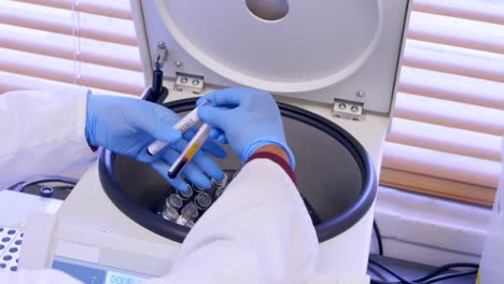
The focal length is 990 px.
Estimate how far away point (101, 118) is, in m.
1.302
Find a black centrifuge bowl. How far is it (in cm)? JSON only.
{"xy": [317, 174], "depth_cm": 142.3}
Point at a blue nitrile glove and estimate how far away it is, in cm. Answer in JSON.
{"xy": [142, 131], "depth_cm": 131.5}
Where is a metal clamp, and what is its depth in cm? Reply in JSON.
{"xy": [348, 110], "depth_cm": 137.7}
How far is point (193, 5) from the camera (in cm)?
134.4
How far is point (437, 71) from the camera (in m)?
1.504
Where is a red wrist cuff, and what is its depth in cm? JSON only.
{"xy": [277, 161], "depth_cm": 115.8}
